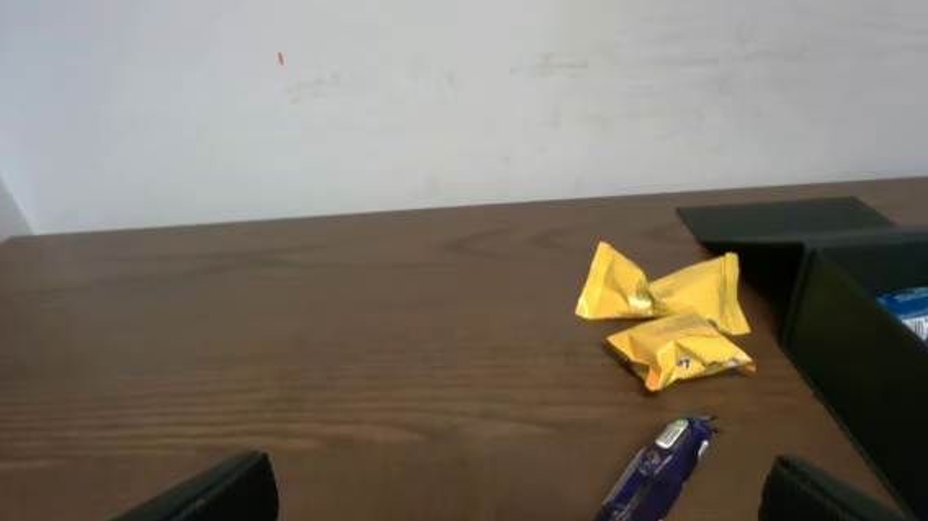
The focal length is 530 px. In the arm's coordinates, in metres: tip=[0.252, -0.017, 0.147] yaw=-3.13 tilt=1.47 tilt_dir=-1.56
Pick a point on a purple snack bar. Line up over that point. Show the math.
Purple snack bar: pixel (642, 500)
Going straight down, the gripper lands: below the image
Error right in the image ≈ 0.056 m
Error up in the image ≈ 0.096 m
Image right, in the arm's axes = (cos(yaw), sin(yaw)) = (cos(-3.13), sin(-3.13)) = (-1.000, -0.012)
Image up, in the arm's axes = (-sin(yaw), cos(yaw)) = (0.012, -1.000)
Move = error right * image right + error up * image up = 0.056 * (-1.000, -0.012) + 0.096 * (0.012, -1.000) = (-0.055, -0.097) m
New position = tip + move = (0.252, -0.017) + (-0.055, -0.097) = (0.197, -0.114) m
Distance to move = sqrt((-0.055)^2 + (-0.097)^2) = 0.112 m
Lined up to begin with (within 0.02 m)? 0.112 >= 0.02, so no
